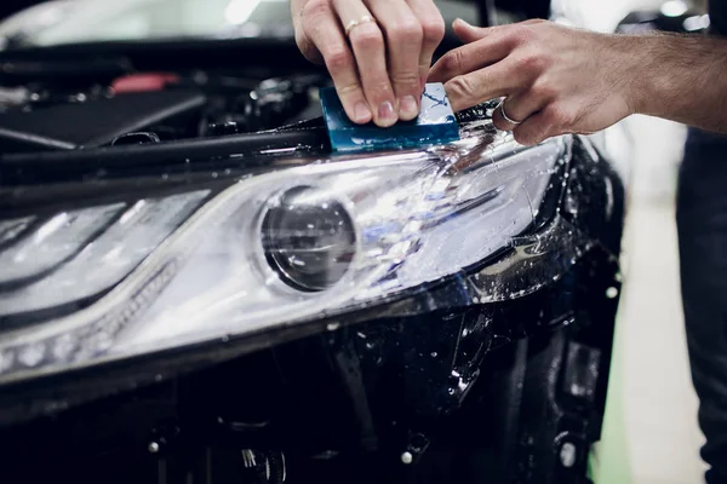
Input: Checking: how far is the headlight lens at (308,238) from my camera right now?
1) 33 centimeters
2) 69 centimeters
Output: 2) 69 centimeters
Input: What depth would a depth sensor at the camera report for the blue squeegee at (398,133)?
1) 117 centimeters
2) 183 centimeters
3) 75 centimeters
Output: 3) 75 centimeters
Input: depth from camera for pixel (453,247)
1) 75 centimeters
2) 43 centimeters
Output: 1) 75 centimeters
